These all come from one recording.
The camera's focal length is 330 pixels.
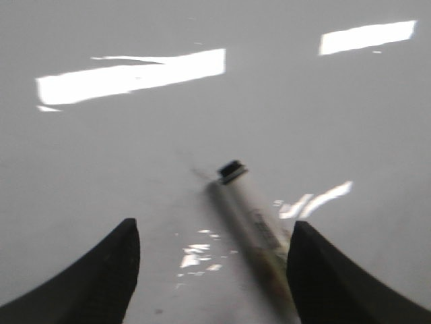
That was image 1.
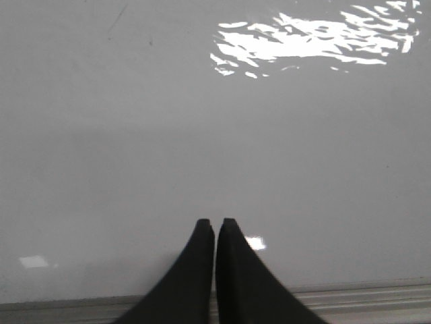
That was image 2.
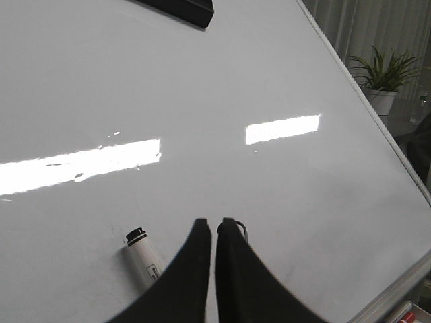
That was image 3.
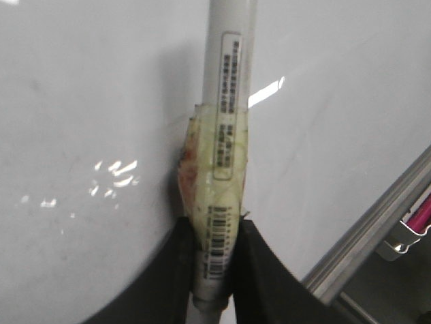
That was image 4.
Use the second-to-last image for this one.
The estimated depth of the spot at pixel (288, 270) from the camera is 13.0 inches.
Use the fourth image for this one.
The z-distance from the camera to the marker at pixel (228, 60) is 3.6 inches.
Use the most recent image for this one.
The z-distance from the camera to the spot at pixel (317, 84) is 7.3 inches.
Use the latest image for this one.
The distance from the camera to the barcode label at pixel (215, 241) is 4.0 inches.
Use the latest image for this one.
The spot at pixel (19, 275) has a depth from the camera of 4.1 inches.
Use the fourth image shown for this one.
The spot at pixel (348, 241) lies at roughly 7.6 inches from the camera.
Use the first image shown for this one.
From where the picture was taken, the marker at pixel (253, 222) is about 7.5 inches away.
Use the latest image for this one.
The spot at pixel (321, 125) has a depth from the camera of 7.4 inches.
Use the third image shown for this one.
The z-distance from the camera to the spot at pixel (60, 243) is 9.4 inches.
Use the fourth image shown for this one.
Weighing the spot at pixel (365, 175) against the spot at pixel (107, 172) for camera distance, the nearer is the spot at pixel (107, 172).
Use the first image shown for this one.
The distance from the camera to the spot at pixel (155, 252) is 6.7 inches.
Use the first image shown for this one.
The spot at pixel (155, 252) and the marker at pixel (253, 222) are 2.2 inches apart.
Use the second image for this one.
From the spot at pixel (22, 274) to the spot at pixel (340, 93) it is 6.6 inches.
